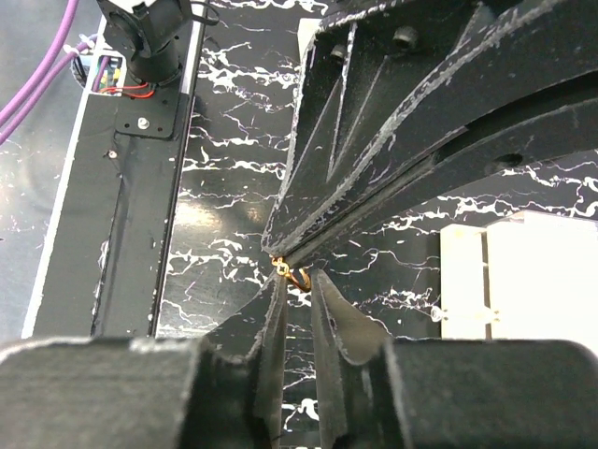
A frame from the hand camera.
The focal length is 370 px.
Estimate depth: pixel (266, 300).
~107 mm.
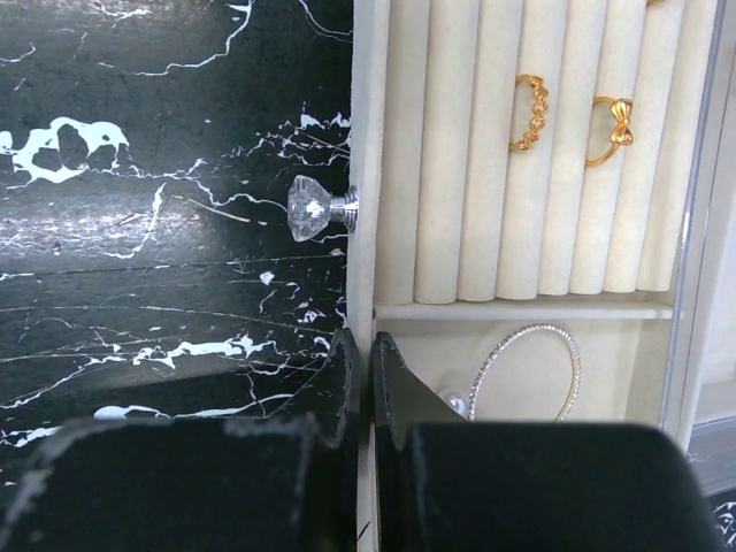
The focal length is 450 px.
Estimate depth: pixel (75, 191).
~189 mm.
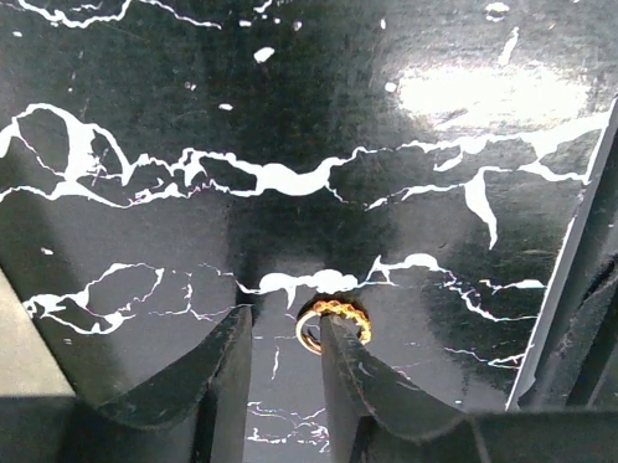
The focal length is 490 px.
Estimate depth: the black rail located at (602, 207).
~128 mm.
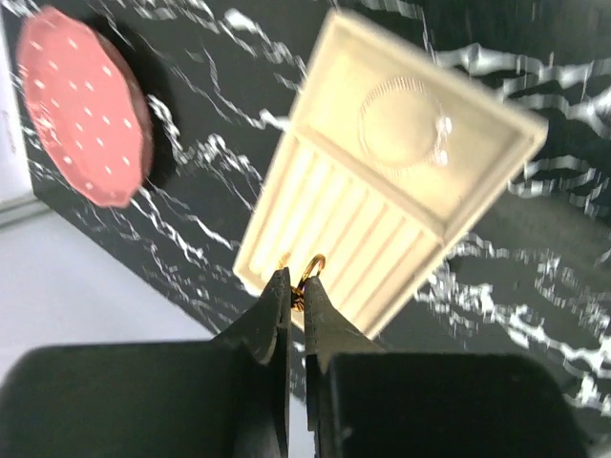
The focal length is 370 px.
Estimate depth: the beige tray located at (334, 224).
~285 mm.
